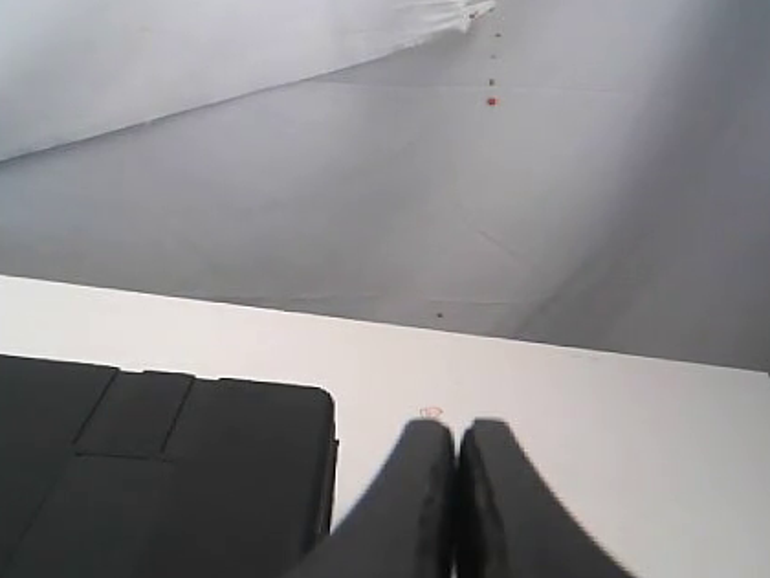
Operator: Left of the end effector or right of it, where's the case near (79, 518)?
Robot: Left.
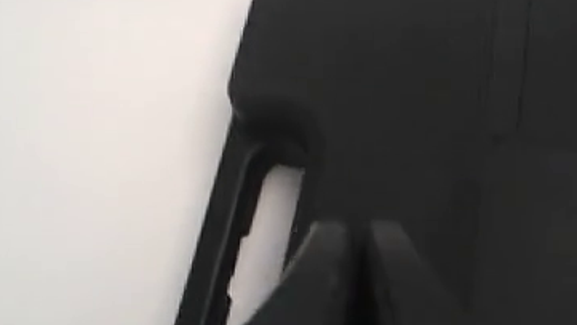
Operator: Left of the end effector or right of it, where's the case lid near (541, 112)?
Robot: Right.
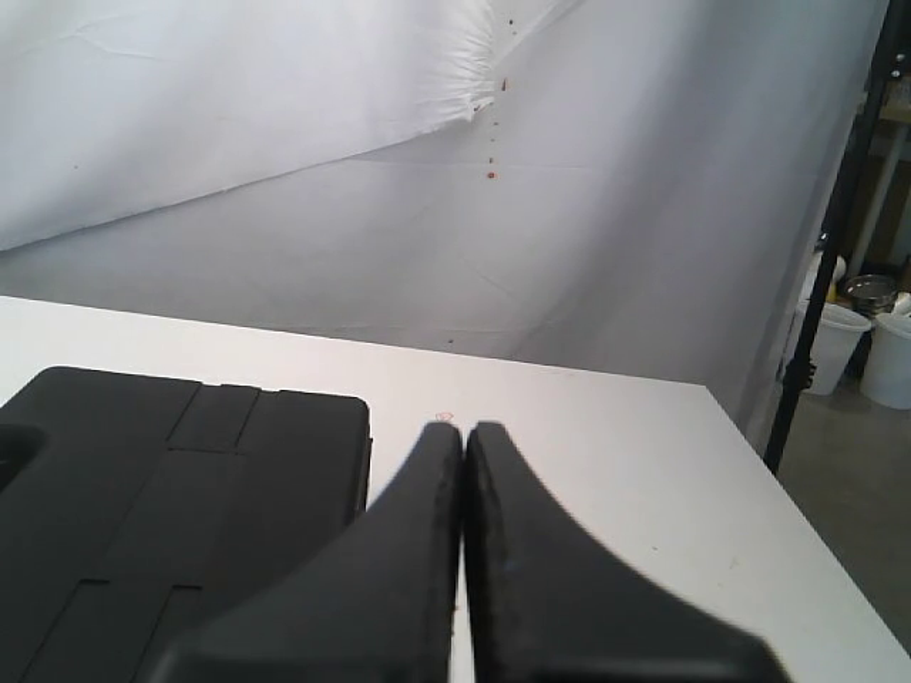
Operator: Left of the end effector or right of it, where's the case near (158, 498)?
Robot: Left.
